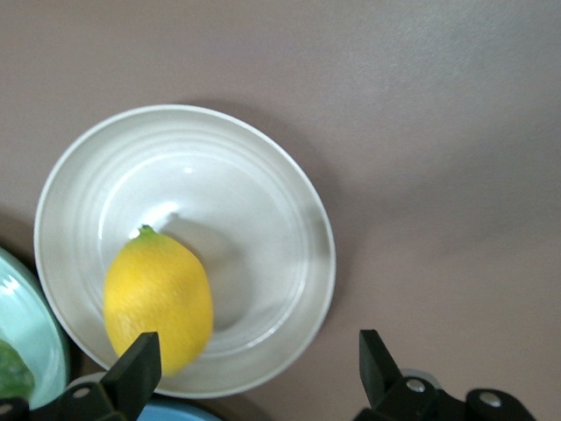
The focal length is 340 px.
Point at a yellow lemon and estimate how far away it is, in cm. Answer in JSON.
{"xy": [159, 302], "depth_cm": 18.7}
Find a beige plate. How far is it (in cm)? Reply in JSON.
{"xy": [254, 210], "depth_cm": 22.4}
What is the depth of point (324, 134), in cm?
21.9
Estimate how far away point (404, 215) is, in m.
0.226
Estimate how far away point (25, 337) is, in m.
0.256
